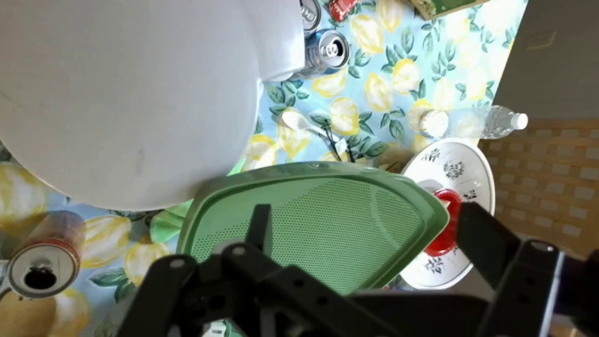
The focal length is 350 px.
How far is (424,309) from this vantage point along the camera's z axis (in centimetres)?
8.9

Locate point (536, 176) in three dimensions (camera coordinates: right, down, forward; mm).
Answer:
(727, 26, 1055)

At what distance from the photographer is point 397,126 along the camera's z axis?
2.378ft

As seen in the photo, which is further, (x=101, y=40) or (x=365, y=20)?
(x=365, y=20)

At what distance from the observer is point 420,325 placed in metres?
0.083

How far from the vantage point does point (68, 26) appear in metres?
0.190

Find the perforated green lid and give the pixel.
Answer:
[318, 225]

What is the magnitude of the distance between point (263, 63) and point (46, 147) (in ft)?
0.472

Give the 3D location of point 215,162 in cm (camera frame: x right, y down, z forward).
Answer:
(-5.9, -0.4, 24.2)

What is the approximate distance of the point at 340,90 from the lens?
2.121 feet

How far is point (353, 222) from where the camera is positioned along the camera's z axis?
0.350 metres

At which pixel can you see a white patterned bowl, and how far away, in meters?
[462, 154], 0.762 meters

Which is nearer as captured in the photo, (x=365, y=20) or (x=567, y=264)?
(x=567, y=264)

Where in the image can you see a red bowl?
[441, 242]

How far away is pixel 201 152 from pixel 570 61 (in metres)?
1.624

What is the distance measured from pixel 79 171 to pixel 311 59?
36.9cm

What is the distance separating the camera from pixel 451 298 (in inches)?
3.67

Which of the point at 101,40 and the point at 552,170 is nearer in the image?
the point at 101,40

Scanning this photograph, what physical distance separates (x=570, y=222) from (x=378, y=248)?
0.874 meters

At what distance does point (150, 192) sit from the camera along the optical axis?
22.4 centimetres
